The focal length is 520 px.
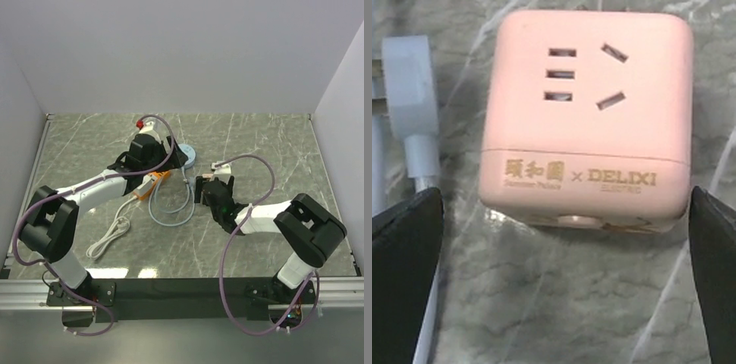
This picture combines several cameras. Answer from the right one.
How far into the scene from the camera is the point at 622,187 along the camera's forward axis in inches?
5.18

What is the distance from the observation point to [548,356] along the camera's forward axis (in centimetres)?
18.4

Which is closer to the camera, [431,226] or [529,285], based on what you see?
[431,226]

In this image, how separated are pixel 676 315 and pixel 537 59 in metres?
0.10

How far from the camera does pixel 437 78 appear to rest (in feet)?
0.68

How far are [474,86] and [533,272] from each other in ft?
0.25

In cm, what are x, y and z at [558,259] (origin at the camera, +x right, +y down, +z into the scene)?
(0.2, 2.7, 18.9)

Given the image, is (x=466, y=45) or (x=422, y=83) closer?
(x=422, y=83)

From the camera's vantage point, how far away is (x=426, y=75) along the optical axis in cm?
17.1

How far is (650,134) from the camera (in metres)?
0.13

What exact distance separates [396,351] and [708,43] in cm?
15.0

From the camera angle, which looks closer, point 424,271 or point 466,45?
point 424,271

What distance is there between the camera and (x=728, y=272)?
108 millimetres

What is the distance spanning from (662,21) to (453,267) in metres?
0.11

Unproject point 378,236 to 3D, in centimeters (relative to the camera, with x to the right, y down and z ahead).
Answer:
(-3.7, 1.1, 11.3)

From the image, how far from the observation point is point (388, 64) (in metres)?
0.17

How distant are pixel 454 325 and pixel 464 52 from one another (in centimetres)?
10.4

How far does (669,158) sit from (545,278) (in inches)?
3.02

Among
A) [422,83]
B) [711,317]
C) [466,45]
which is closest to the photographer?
[711,317]

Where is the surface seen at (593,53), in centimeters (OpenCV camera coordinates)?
(1.1, -3.5, 14.0)

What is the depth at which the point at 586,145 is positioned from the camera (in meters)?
0.14

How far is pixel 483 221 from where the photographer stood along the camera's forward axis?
7.67 inches

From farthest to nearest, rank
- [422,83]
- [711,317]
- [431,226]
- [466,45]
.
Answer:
[466,45]
[422,83]
[431,226]
[711,317]
